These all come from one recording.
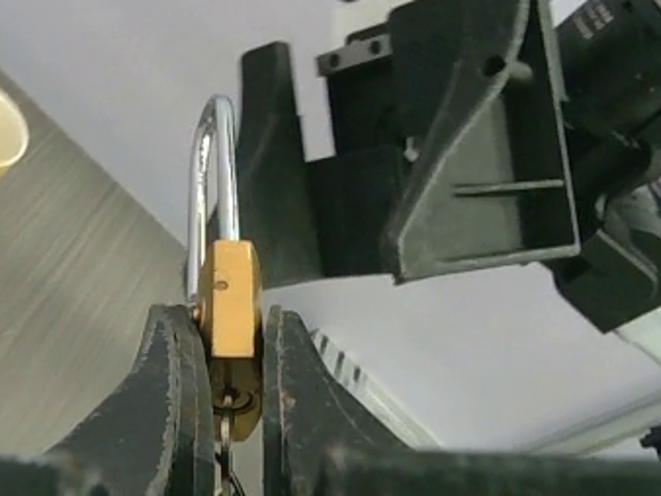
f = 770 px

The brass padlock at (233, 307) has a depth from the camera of 13 cm.
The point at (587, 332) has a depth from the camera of 89 cm.
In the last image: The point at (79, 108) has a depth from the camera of 80 cm.
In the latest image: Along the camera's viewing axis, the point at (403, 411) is 100 cm out.
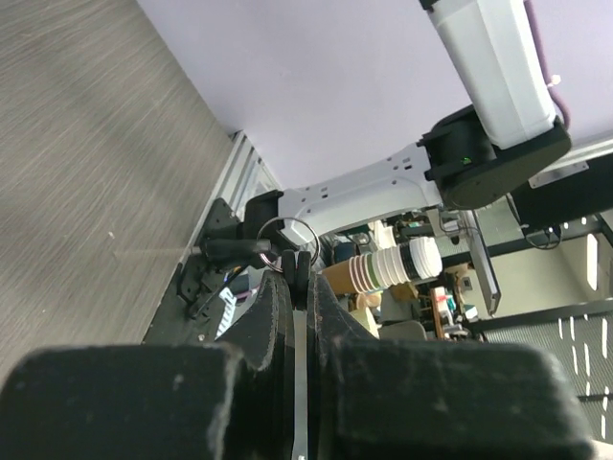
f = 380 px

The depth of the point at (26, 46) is 39 cm.
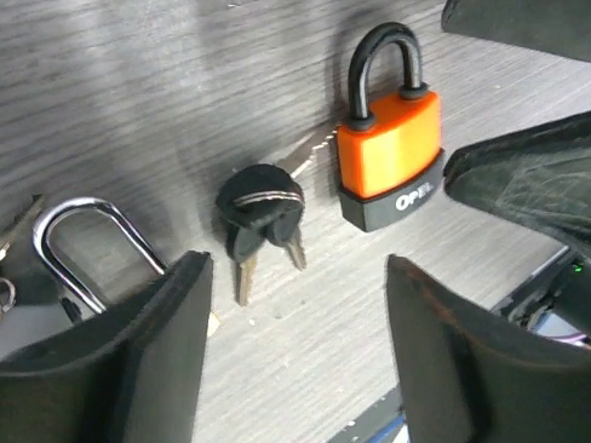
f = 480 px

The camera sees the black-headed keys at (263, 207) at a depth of 14 cm.
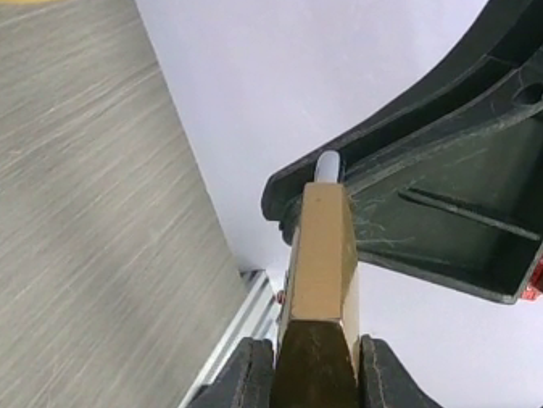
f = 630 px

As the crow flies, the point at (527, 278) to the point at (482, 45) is 8 cm.
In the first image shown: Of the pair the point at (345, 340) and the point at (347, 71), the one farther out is the point at (345, 340).
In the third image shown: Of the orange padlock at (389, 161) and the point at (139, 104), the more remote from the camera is the orange padlock at (389, 161).
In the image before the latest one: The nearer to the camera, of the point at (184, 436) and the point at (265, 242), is the point at (184, 436).
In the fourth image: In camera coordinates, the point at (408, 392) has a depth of 10 cm.
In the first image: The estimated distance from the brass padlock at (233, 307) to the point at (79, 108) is 74 cm.
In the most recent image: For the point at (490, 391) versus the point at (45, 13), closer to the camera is the point at (45, 13).
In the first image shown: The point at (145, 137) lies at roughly 82 cm from the camera.
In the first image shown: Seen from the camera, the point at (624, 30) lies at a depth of 33 cm.
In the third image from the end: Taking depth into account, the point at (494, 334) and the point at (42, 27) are 451 cm apart.
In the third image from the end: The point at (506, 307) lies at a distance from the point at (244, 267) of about 430 cm.
